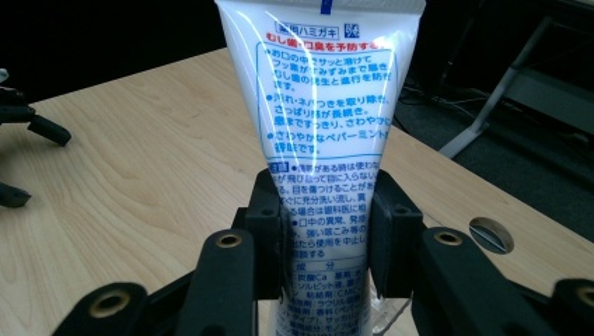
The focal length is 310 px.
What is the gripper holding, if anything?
A white toothpaste tube

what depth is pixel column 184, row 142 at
Approx. 16.0 inches

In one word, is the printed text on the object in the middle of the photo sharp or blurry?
Sharp

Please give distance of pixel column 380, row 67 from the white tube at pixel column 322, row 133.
Approx. 0.9 inches

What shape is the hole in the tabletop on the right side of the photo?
Round

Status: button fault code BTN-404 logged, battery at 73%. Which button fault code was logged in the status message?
The logged button fault code was BTN-404.

